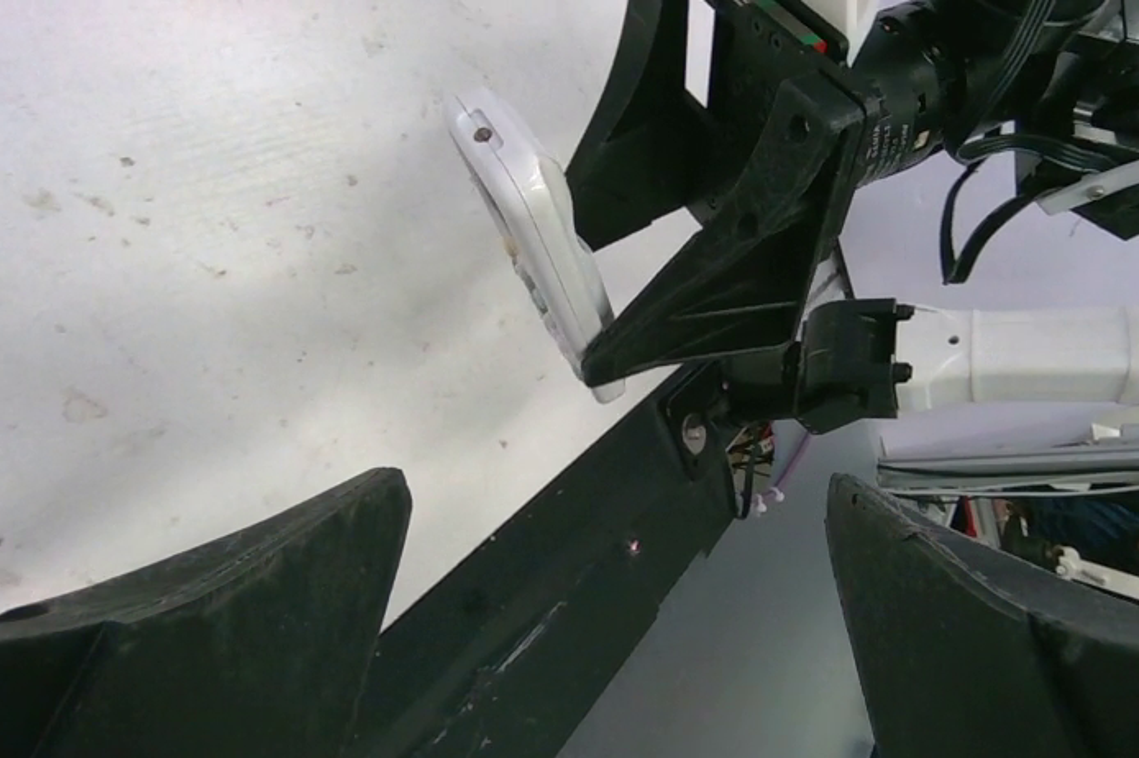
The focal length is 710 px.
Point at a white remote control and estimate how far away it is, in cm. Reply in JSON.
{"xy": [519, 179], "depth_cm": 18.3}
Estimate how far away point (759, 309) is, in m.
0.25
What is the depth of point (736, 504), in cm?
58.6
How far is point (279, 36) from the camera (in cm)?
31.9
